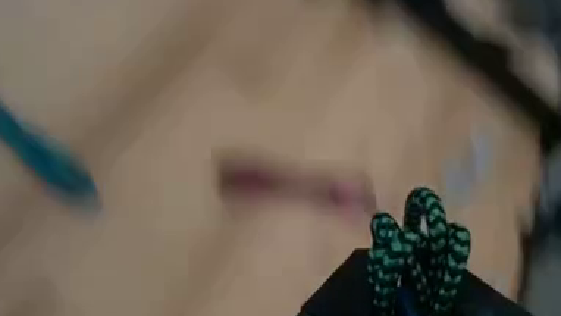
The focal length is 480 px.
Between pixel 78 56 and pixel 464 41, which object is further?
pixel 464 41

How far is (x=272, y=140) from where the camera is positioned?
0.48 metres

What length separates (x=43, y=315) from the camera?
34.5cm

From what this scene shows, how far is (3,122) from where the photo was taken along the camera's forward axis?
38.7 cm

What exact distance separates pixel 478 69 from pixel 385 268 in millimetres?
654

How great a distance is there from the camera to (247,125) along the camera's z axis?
47.3cm

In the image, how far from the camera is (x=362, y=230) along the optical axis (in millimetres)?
477

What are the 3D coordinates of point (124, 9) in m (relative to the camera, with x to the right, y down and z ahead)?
(-0.139, -0.134, 0.469)

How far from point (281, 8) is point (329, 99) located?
11.8 centimetres

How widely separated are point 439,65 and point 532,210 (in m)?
0.23

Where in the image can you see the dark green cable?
(417, 255)

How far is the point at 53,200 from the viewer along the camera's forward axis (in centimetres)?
37.9

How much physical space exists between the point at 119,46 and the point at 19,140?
0.12 metres

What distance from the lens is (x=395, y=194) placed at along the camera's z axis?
0.51 metres

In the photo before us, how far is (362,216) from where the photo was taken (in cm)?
48.3

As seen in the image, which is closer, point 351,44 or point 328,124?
point 328,124

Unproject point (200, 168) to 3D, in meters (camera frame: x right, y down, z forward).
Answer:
(-0.068, 0.010, 0.435)

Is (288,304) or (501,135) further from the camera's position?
(501,135)
